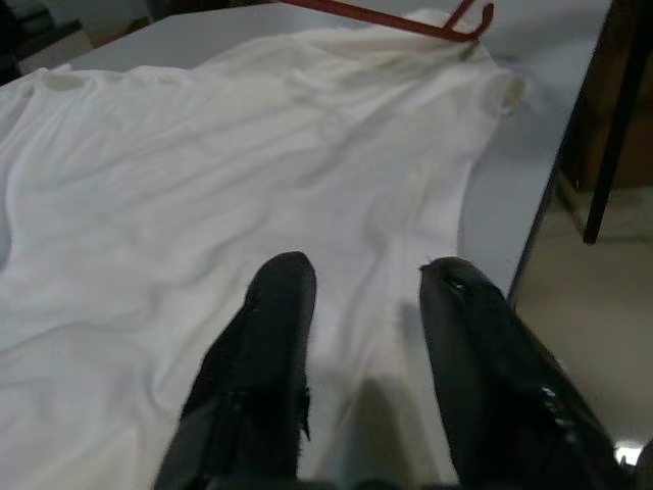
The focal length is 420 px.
Tell me the distance from the viewpoint to point 487,254. [cm] A rough figure will do. Don't use digits.
Answer: fifteen centimetres
Tell me the distance from the viewpoint to point 42,189. [cm] A rough figure will do. Don't use digits.
Answer: twenty-seven centimetres
Tell me the distance from the viewpoint to point 70,459. [cm] A rough figure will do. Don't use digits.
Answer: eleven centimetres
Tell me the distance from the viewpoint to point 187,276. [cm] A rough figure will do. Don't use digits.
Answer: seventeen centimetres
Tell me the distance from the viewpoint to point 457,51. [cm] A rough figure will do. Don't use digits.
Answer: thirty centimetres
